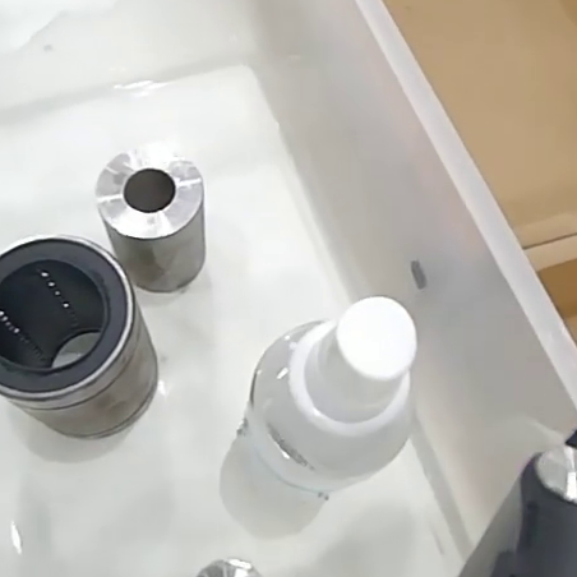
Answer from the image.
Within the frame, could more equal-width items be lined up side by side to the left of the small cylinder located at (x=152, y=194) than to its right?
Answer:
no
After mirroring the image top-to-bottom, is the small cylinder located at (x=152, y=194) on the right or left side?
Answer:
left
